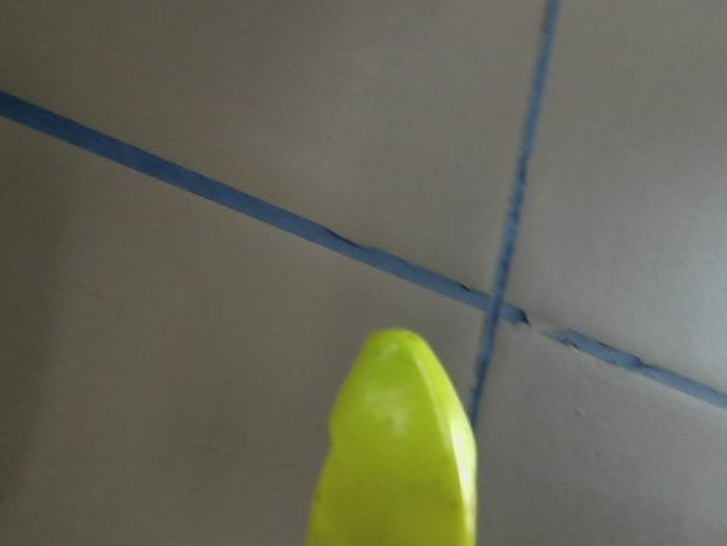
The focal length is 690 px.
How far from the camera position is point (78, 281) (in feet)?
0.964

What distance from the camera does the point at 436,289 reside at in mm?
385

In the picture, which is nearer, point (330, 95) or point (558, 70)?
point (330, 95)

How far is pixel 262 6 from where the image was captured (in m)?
0.342

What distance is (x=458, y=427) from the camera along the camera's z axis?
6.04 inches

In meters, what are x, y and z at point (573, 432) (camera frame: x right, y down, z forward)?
(0.128, 0.097, 0.430)

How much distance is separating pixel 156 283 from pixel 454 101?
0.198 meters

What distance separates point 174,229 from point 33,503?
0.427ft

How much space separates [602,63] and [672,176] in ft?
0.311

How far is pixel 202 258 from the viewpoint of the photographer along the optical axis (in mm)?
321

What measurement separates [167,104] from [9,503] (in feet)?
0.606

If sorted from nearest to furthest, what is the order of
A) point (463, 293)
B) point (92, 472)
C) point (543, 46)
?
point (92, 472)
point (463, 293)
point (543, 46)

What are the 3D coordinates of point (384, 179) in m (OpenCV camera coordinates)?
(0.011, -0.050, 0.372)

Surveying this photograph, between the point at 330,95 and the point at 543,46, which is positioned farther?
the point at 543,46

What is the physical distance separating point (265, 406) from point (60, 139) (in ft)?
0.503

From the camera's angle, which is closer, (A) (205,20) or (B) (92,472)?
(B) (92,472)

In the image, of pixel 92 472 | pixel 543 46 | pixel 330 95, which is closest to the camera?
pixel 92 472

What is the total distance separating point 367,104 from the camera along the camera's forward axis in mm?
369

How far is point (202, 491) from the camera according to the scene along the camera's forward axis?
1.037 feet

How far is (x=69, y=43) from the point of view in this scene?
296mm

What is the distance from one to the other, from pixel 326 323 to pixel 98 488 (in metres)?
0.130

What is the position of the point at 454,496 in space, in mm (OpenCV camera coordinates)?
(18, 45, 142)

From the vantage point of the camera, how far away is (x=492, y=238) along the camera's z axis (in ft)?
1.334
